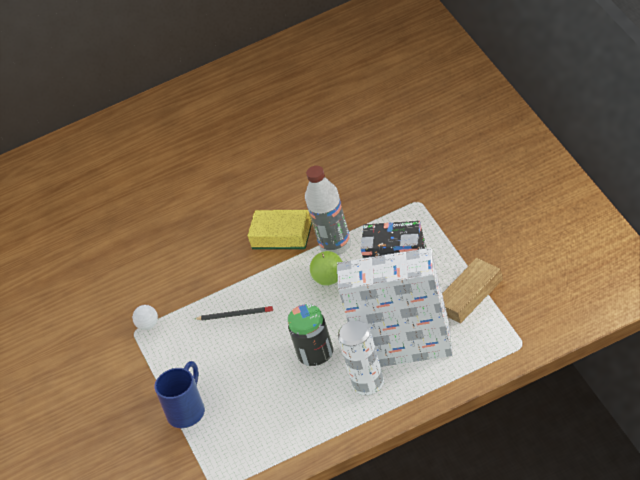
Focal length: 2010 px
[request] Depth check: is the spot at pixel (533, 424) in front of the bottle located at (326, 212) from the camera's point of view? Return a boolean.
[reply] False
[request] The block located at (470, 289) — depth? Spell it out.
[reply] Eleven feet.
[request] I want the one farther from the camera, the pencil located at (235, 313) or the spot at pixel (485, 419).
[reply] The spot at pixel (485, 419).
[request] The sponge located at (279, 229) closer than 15 feet to the lens? Return a boolean.
[reply] True
